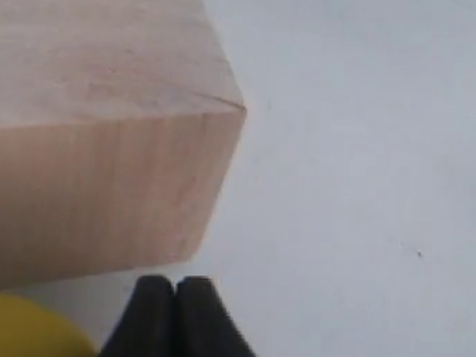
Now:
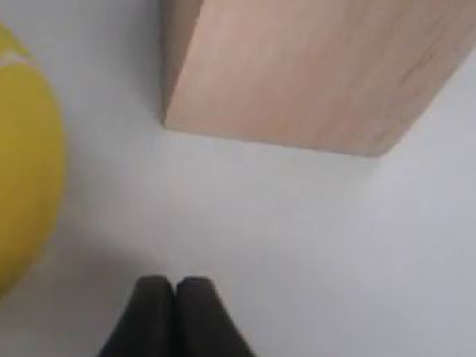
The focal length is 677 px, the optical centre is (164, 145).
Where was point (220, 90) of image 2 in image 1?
[6, 249]
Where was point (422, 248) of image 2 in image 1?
hidden
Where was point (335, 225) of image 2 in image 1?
hidden
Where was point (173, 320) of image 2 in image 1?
on the gripper
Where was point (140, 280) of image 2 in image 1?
on the gripper
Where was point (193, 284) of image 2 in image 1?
on the gripper
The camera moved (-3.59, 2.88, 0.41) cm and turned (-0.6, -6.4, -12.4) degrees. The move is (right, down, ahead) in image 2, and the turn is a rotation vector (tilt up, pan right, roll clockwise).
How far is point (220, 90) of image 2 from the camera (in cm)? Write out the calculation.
In image 1: (6, 249)
Lens distortion: small
With the camera's turn undone = (6, 249) rotated by (0.6, 6.4, 12.4) degrees = (66, 212)
Shift in x = 66 - 220 = -154 px
Pixels from centre = 66 - 164 = -98 px
Depth = (focal length * move right - pixels from centre * move ahead) / shift = (677 * (-3.59) - (-98) * 0.41) / (-154) = (-2430.43 - (-40.18)) / (-154) = -2390.25 / (-154) = 15.5 cm
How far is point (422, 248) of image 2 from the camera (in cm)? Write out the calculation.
In image 1: hidden, so can't triangulate
Depth: about 16.4 cm
